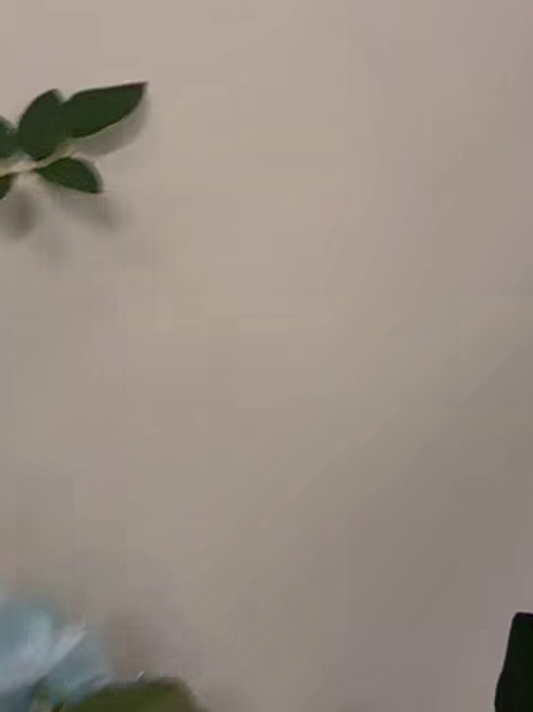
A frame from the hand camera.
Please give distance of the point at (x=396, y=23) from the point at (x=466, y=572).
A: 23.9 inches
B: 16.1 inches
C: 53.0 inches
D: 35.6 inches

B

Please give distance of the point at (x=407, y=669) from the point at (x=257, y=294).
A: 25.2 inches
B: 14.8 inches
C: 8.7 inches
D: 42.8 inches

C

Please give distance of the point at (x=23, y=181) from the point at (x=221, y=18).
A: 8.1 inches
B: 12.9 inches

A

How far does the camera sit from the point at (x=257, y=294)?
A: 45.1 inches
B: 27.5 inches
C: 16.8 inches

C

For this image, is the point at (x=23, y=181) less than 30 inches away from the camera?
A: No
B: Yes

B

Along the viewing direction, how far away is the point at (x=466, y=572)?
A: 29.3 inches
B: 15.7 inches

B

